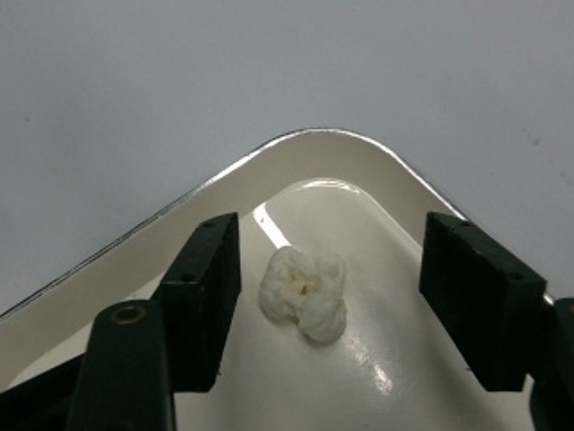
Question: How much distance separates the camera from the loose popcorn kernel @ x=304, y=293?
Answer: About 4.2 inches.

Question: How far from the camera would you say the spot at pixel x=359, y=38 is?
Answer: About 6.5 inches.

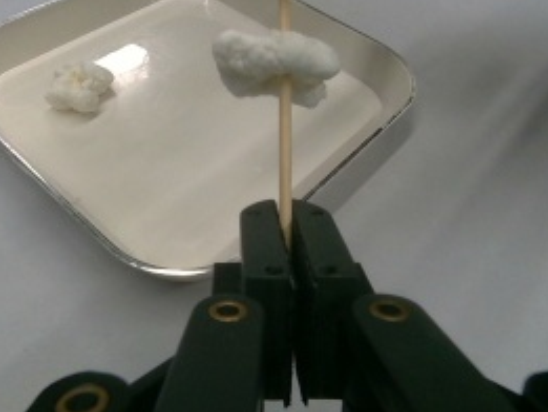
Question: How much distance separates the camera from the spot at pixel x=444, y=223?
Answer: About 7.0 inches.

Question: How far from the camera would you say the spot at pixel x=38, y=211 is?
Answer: About 6.1 inches.

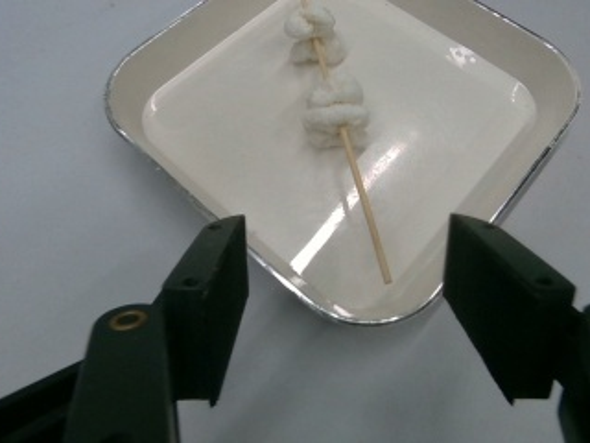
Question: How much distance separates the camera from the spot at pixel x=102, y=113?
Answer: About 6.9 inches.

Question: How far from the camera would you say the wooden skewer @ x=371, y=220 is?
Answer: About 6.0 inches.

